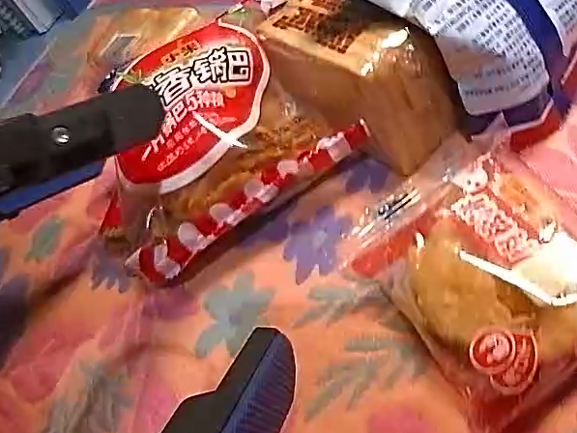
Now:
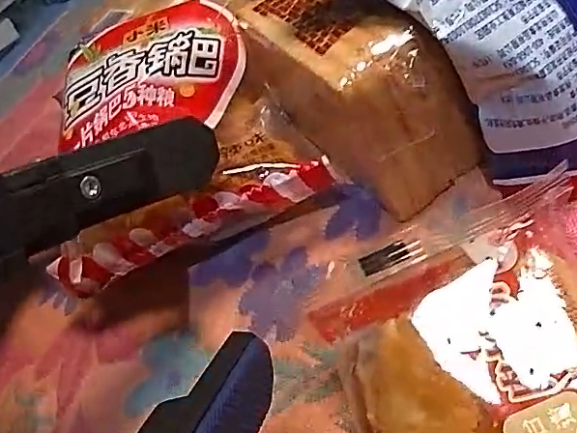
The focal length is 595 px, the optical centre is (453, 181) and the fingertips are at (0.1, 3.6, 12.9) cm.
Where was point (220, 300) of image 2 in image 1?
[267, 253]
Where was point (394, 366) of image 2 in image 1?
[424, 269]
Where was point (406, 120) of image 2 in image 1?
[408, 95]
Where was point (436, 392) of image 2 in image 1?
[461, 278]
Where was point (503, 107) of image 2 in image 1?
[476, 81]
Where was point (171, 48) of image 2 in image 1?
[212, 62]
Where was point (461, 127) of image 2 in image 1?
[444, 100]
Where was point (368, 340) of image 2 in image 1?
[395, 262]
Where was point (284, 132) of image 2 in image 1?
[312, 114]
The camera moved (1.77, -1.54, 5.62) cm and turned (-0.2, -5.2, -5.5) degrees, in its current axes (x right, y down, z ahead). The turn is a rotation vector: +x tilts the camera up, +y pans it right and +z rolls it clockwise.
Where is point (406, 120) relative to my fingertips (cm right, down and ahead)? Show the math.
Match in image 1: (408, 95)
Lens distortion: small
Corrected for the turn = (408, 95) rotated by (0.2, 5.2, 5.5) degrees = (471, 92)
Disparity in x = 471 − 406 = 65 px
Pixels from centre = 471 − 453 = 18 px
Depth = (focal length × move right − pixels from centre × move ahead) / disparity = (595 × 1.77 − 18 × 5.62) / 65 = (1053.15 − 101.16) / 65 = 951.99 / 65 = 14.6 cm
Right of the camera = (x − centre x) × depth / focal length = (406 − 453) × 14.6 / 595 = -1.2 cm
Down from the camera = (y − centre y) × depth / focal length = (120 − 181) × 14.6 / 595 = -1.5 cm
From the fingertips = (right, down, depth) − fingertips = (-1.2, -1.5, 14.6) − (0.1, 3.6, 12.9) = (-1.3, -5.1, 1.7) cm
If I closed now, would that point be between the fingertips? no
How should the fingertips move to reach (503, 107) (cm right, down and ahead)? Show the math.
Match in image 1: (476, 81)
Lens distortion: small
Corrected for the turn = (476, 81) rotated by (0.2, 5.2, 5.5) degrees = (540, 83)
Disparity in x = 540 − 503 = 37 px
Pixels from centre = 540 − 453 = 87 px
Depth = (focal length × move right − pixels from centre × move ahead) / disparity = (595 × 1.77 − 87 × 5.62) / 37 = (1053.15 − 488.94) / 37 = 564.21 / 37 = 15.2 cm
Right of the camera = (x − centre x) × depth / focal length = (503 − 453) × 15.2 / 595 = 1.3 cm
Down from the camera = (y − centre y) × depth / focal length = (107 − 181) × 15.2 / 595 = -1.9 cm
From the fingertips = (right, down, depth) − fingertips = (1.3, -1.9, 15.2) − (0.1, 3.6, 12.9) = (1.2, -5.5, 2.3) cm
If I closed now, would that point be between the fingertips? no
